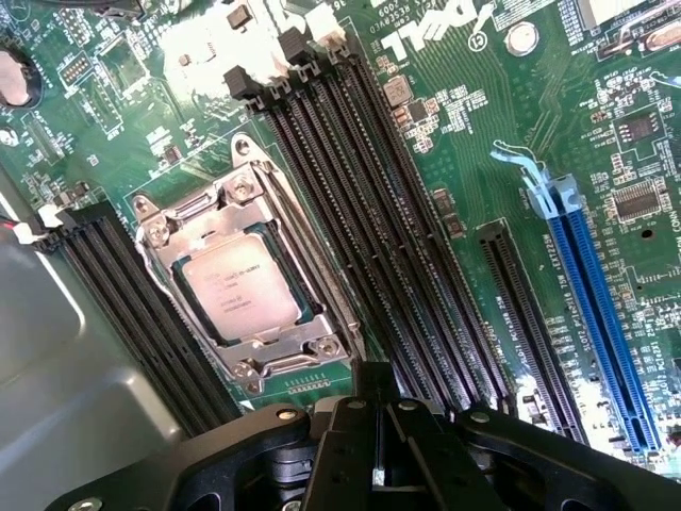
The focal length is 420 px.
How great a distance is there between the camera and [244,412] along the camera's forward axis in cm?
20.9

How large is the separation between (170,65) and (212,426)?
16.8 cm

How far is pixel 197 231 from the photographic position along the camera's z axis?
16.4 centimetres

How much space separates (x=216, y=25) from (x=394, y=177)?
0.255 ft

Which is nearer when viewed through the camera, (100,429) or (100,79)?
(100,79)

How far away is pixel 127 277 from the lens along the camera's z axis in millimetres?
189

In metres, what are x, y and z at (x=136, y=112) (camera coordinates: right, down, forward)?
(-0.078, -0.057, 0.160)

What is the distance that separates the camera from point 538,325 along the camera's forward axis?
5.36 inches

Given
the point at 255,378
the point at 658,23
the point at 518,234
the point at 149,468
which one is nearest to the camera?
the point at 149,468

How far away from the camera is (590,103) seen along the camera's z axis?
11.5 centimetres

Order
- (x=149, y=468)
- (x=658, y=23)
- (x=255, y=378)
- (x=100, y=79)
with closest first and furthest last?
(x=149, y=468) → (x=658, y=23) → (x=100, y=79) → (x=255, y=378)

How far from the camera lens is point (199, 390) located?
205 mm

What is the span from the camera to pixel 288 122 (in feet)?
0.455

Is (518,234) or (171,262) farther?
(171,262)

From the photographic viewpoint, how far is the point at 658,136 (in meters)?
0.113

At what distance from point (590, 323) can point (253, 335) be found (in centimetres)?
12.4

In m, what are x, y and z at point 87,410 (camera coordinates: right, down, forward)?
(-0.119, 0.071, 0.196)

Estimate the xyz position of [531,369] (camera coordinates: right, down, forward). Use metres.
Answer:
(0.064, 0.037, 0.140)

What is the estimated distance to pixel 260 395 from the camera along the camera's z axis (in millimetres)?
200

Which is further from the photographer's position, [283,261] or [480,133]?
[283,261]

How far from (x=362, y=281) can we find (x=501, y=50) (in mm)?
84

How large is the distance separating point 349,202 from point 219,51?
6.7 cm

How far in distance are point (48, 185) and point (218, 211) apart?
0.307ft
